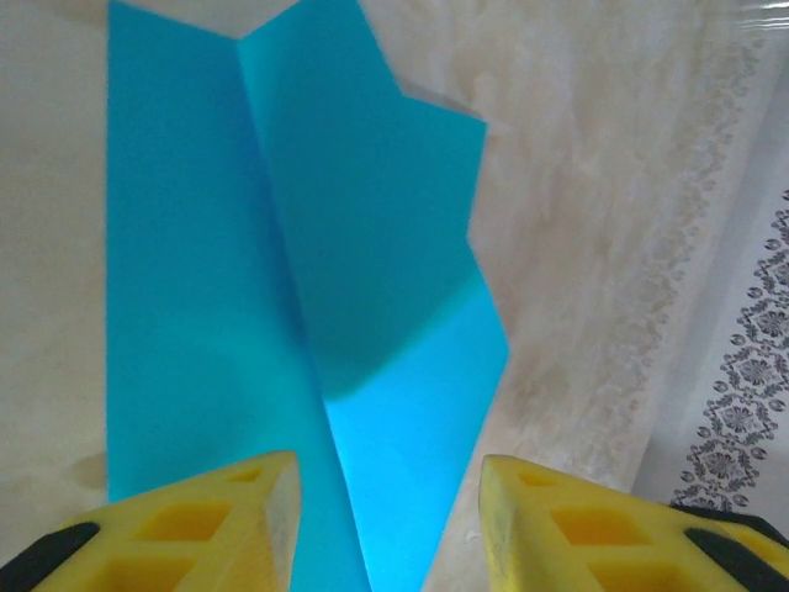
### Calculate the gripper-frame translation, excluding approach, that aligns the gripper with the plane at pixel (247, 308). Report lengths in centimeters.
left by 2.8, up by 2.9

### Along the direction of approach, how far does the plane at pixel (247, 308) lie ahead of the tips (centimeters)? Just the number.
1.4

